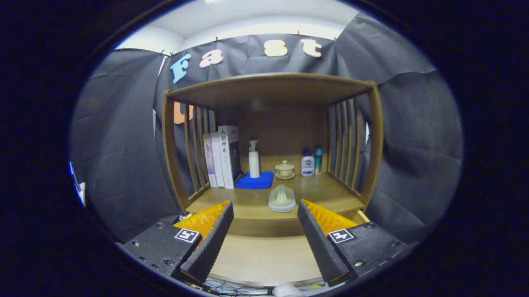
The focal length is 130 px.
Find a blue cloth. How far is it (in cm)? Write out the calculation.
Position in the image: (261, 182)
Opposite edges: (238, 181), (272, 179)
Apparent size = √((272 - 238)² + (181 - 179)²) = 34 px
Actual size ≈ 13.7 cm
Distance from the camera = focal length × actual size / apparent size = 130 × 13.7 / 34 = 52.4 cm
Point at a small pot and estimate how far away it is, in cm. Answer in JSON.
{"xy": [283, 168], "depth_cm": 54.2}
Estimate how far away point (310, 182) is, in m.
0.512
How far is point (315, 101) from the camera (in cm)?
46.6
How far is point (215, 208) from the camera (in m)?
0.120
